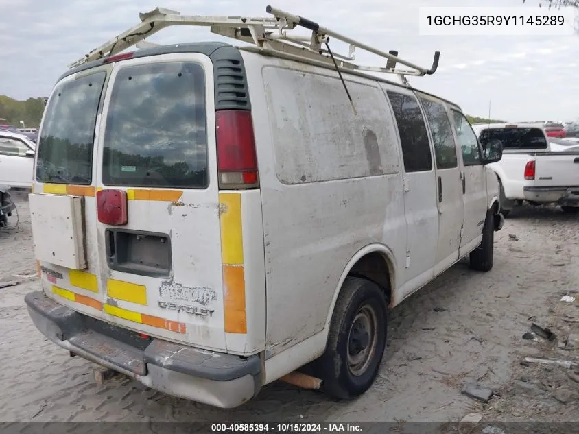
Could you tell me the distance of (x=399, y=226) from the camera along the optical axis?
352 cm

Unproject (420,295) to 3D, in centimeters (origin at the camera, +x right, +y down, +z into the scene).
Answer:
(152, 91, 544)

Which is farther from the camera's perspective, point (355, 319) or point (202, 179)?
point (355, 319)

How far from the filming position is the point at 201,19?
2727 mm

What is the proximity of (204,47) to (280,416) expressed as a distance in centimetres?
231

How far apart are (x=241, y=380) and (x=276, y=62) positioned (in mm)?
1665

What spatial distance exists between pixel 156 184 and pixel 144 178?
0.09m

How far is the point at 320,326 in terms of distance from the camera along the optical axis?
2769 millimetres

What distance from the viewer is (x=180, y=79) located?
2.41m

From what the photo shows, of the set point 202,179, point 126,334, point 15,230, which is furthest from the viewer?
point 15,230

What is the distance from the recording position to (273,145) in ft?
7.88

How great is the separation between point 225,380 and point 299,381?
0.82 meters

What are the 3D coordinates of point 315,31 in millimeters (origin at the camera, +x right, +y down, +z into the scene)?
(153, -1105, 2781)

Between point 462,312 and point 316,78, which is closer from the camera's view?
point 316,78

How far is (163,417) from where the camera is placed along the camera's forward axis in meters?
3.05

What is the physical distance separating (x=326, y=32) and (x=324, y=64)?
21 centimetres

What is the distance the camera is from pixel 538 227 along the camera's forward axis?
30.2ft

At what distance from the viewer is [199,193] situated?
7.57 feet

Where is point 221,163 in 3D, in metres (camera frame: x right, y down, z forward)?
(-0.33, -0.26, 2.26)

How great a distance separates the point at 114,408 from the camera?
3147 mm

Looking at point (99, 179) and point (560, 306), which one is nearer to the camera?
point (99, 179)

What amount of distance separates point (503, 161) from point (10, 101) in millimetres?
81503

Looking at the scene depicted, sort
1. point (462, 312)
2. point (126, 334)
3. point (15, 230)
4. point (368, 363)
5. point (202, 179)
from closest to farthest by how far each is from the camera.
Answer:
point (202, 179) < point (126, 334) < point (368, 363) < point (462, 312) < point (15, 230)
